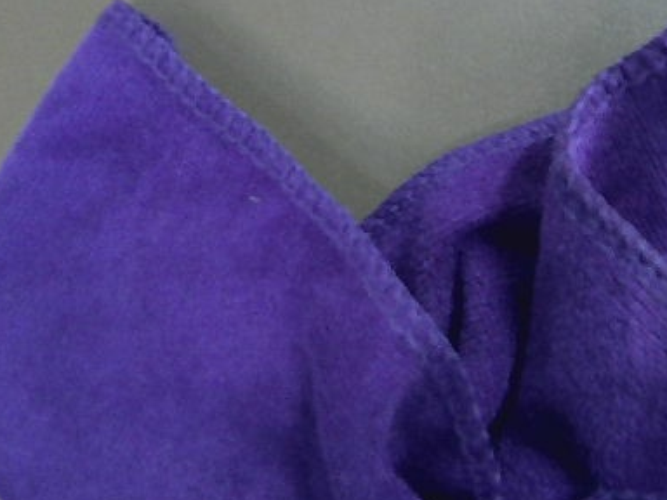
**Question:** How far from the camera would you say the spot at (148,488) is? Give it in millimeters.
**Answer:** approx. 152 mm

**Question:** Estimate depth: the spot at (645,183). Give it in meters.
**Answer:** approx. 0.141 m

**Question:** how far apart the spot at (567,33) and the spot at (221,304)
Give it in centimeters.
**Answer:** approx. 8.7 cm

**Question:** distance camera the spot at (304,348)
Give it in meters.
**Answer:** approx. 0.149 m

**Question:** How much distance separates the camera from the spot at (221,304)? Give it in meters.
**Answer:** approx. 0.152 m

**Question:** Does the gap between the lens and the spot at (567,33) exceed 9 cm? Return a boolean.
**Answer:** true

